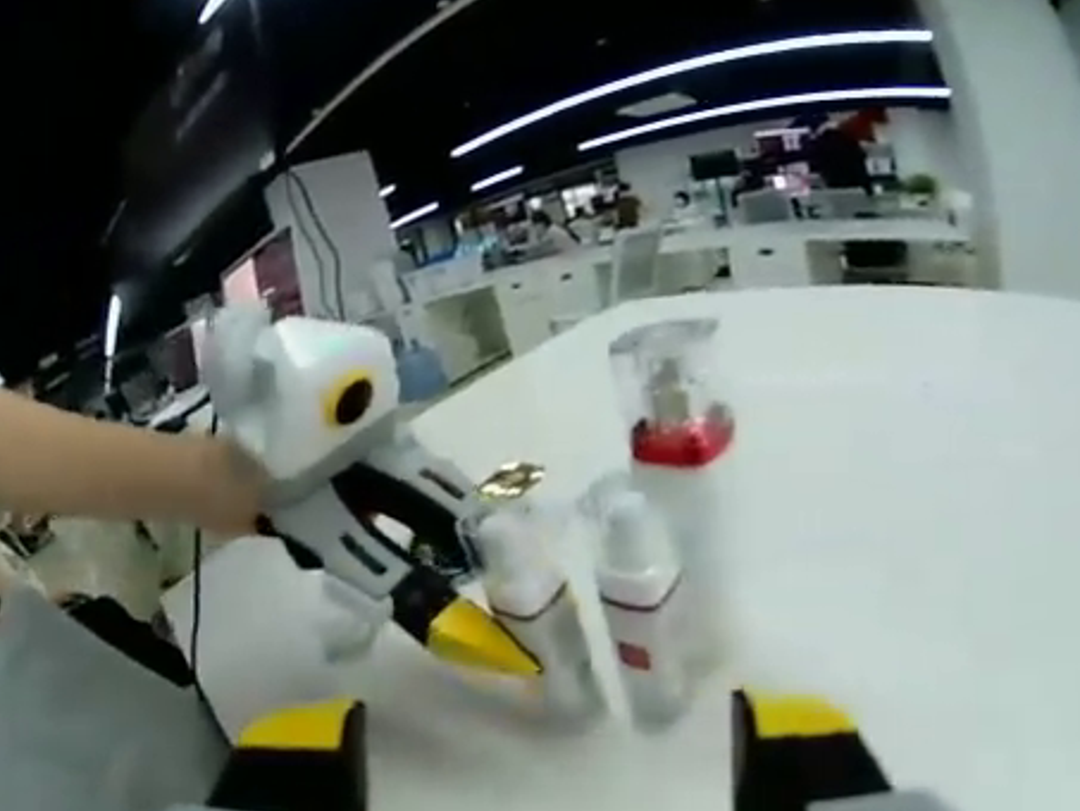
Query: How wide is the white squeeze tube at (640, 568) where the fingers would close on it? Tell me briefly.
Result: Something like 30 mm.
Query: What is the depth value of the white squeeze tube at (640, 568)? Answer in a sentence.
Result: It's about 177 mm away.
